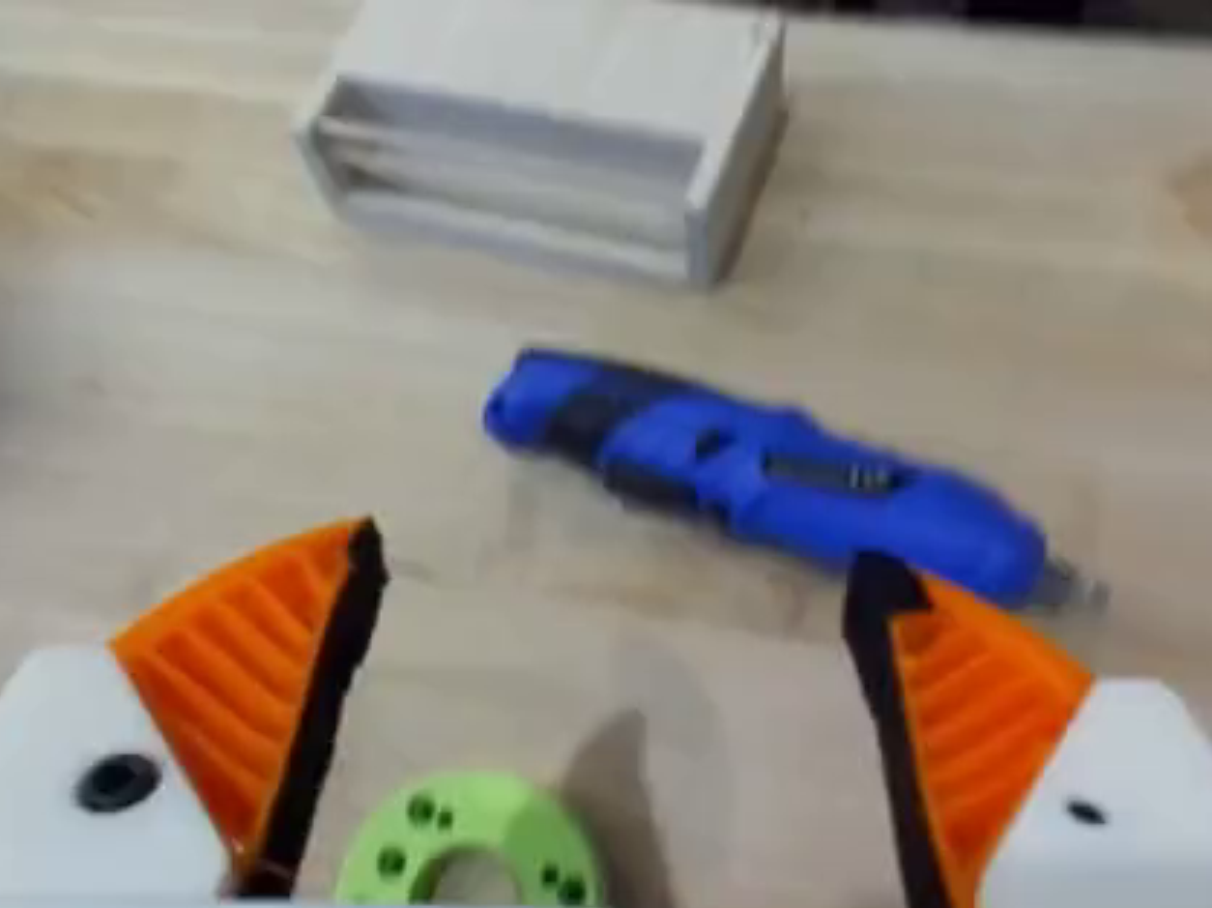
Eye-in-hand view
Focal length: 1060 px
How wide is the screwdriver, for grasping purposes in centimeters?
Answer: 4.8 centimeters
The length of the screwdriver is what in centimeters?
Answer: 22.0 centimeters
how far away is the green disc at column 471, row 839 from the screwdriver at column 769, row 485
Report lengths in centimeters.
Answer: 15.3 centimeters
